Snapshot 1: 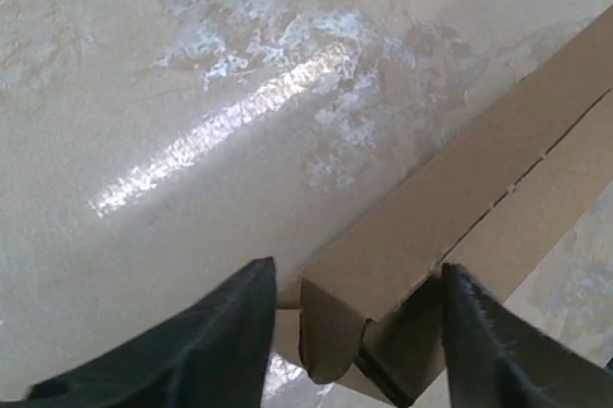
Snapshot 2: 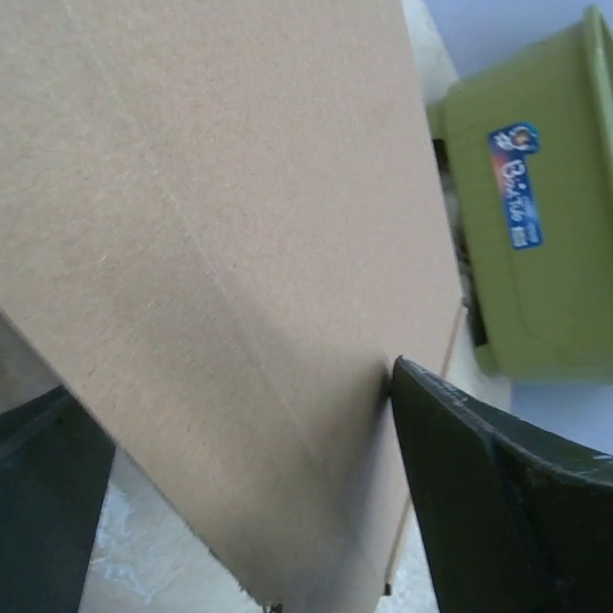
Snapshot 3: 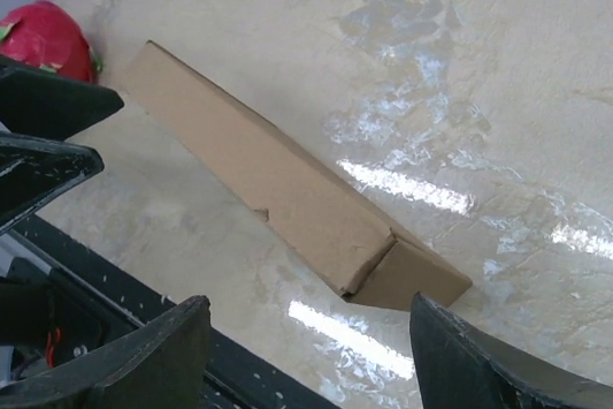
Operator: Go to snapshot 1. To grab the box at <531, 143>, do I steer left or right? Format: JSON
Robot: {"result": "right"}
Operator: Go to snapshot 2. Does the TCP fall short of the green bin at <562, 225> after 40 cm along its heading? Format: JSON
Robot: {"result": false}
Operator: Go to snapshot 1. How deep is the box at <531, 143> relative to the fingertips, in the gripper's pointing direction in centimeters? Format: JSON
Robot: {"result_cm": 3.5}
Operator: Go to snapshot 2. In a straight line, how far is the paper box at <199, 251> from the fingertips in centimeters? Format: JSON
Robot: {"result_cm": 6.8}
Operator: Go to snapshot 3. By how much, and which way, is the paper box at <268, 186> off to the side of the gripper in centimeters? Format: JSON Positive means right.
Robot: {"right_cm": -1.7}
